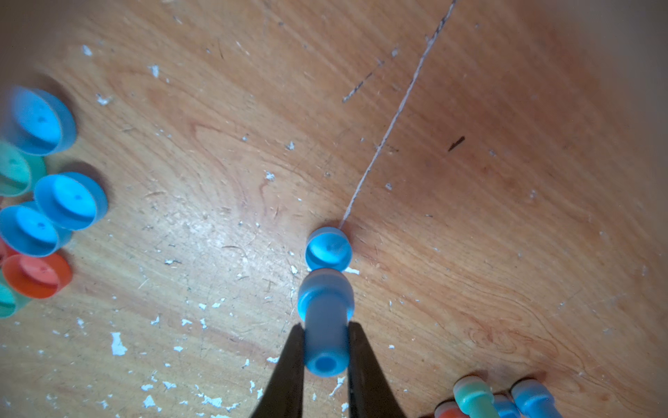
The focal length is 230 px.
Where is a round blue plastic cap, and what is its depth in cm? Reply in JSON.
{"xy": [327, 249], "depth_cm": 12.9}
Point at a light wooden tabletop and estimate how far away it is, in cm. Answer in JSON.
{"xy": [507, 182], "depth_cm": 12.9}
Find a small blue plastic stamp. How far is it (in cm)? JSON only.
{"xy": [326, 300], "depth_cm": 9.8}
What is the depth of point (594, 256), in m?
0.150
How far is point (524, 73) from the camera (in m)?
0.111
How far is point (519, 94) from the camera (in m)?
0.115
